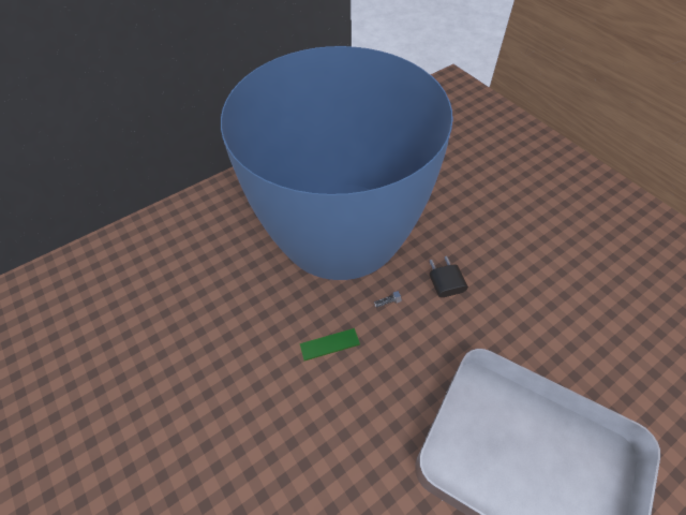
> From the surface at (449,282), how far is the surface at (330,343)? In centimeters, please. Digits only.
15.0
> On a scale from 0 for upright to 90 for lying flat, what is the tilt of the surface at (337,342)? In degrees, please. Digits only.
89
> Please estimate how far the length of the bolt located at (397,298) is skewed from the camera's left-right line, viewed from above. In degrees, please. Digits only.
22
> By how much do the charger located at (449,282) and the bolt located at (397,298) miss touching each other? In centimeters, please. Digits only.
4.1
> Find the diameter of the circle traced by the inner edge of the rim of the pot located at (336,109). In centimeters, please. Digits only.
21.5
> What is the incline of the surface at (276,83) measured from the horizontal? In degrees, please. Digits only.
87
